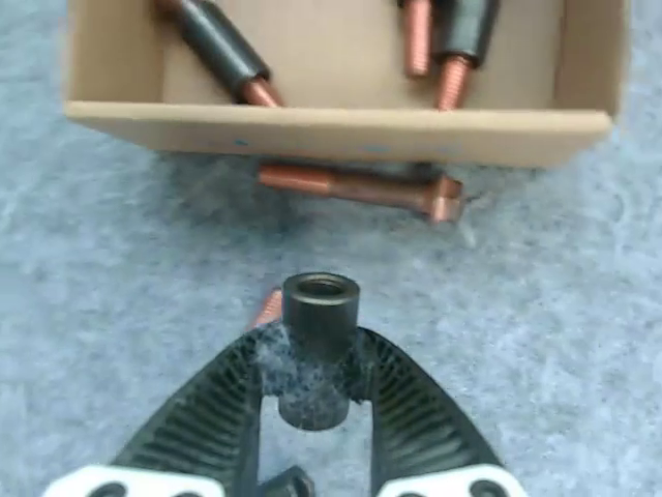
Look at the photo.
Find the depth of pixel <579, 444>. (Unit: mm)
162
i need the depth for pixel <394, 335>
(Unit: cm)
17.2
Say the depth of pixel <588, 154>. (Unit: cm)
16.3
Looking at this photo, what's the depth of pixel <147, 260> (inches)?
7.4
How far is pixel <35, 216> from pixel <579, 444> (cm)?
22.8
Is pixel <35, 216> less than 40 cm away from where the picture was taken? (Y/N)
Y
